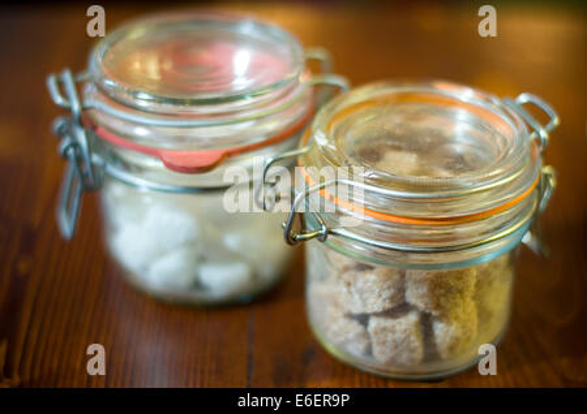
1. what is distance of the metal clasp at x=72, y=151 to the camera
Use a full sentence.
In camera coordinates, the metal clasp at x=72, y=151 has a depth of 41.5 cm.
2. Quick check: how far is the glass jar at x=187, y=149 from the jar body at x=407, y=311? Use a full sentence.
The Euclidean distance from the glass jar at x=187, y=149 to the jar body at x=407, y=311 measures 9.6 cm.
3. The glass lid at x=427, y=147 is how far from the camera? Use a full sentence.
In camera coordinates, the glass lid at x=427, y=147 has a depth of 38.2 cm.
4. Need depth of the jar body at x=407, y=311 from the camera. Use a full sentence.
Along the camera's viewing axis, the jar body at x=407, y=311 is 36.7 cm out.
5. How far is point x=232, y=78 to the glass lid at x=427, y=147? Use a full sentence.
The Euclidean distance from point x=232, y=78 to the glass lid at x=427, y=147 measures 7.7 cm.
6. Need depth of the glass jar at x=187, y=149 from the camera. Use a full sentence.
The depth of the glass jar at x=187, y=149 is 38.9 cm.
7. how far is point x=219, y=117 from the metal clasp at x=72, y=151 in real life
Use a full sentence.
Measured point to point, the metal clasp at x=72, y=151 and point x=219, y=117 are 6.4 cm apart.
